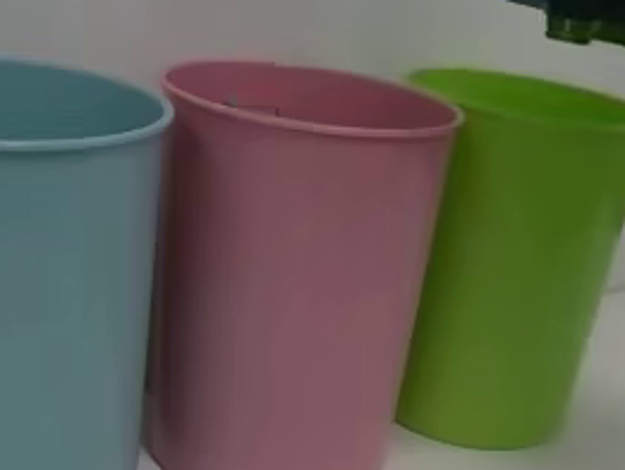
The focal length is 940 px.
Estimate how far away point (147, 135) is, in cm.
37.6
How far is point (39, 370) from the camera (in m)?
0.387
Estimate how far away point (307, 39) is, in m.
0.605
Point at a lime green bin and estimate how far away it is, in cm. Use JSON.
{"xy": [532, 207], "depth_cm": 53.9}
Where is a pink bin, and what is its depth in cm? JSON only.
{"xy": [286, 298], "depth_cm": 46.0}
